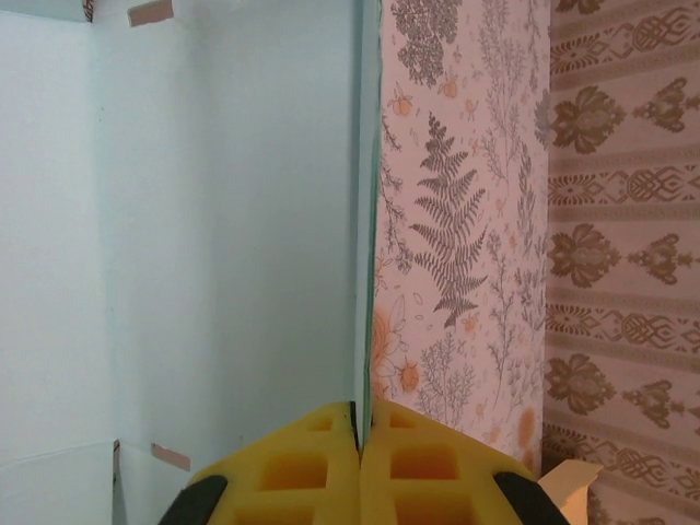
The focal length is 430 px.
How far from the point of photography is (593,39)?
43.2 cm

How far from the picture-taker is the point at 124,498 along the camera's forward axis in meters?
0.19

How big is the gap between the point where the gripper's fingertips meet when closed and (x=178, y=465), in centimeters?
12.1

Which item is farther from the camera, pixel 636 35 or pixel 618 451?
pixel 618 451

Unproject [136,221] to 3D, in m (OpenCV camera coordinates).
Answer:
(-0.090, -0.017, 0.176)

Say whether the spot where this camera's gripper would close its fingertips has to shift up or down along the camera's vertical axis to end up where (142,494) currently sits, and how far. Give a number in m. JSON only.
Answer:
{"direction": "down", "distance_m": 0.064}

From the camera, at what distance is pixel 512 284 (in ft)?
1.30

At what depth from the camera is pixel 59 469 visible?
16.8 cm

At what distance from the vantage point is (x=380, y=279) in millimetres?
272

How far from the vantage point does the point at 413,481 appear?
61 mm

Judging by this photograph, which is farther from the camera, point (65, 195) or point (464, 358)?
point (464, 358)

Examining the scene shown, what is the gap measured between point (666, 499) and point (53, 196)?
557mm

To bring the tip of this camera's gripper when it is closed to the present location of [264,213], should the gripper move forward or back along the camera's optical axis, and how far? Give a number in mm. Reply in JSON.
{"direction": "forward", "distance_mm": 46}

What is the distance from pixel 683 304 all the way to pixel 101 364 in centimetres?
46.8

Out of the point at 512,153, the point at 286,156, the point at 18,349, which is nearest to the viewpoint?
the point at 286,156

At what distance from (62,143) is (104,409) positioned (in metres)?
0.11

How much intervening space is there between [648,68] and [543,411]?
360 millimetres

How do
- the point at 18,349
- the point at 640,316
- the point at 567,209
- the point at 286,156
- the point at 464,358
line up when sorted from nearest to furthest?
the point at 286,156 < the point at 18,349 < the point at 464,358 < the point at 640,316 < the point at 567,209

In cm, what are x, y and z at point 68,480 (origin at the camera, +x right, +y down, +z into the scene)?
(-11.4, 8.7, 16.9)

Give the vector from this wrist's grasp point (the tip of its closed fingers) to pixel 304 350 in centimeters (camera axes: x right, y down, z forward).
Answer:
(-1.6, -1.0, 3.3)

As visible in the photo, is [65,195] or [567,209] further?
[567,209]

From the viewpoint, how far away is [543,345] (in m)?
0.45

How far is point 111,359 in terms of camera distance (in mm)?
187

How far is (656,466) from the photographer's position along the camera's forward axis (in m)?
0.42

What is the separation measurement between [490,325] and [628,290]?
169 millimetres

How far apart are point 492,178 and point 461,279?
0.09 metres

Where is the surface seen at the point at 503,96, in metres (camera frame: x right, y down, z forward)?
(0.130, -0.143, 0.367)
